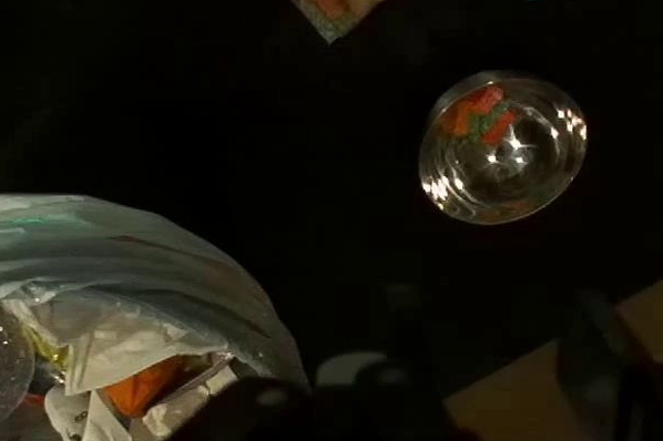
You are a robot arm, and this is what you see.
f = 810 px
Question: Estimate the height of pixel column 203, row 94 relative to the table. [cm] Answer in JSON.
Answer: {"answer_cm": 0.0}

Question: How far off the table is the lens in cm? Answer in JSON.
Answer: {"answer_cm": 53.9}

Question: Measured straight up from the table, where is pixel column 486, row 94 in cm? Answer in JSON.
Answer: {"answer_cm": 3.0}

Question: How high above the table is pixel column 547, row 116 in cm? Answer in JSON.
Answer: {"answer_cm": 3.5}

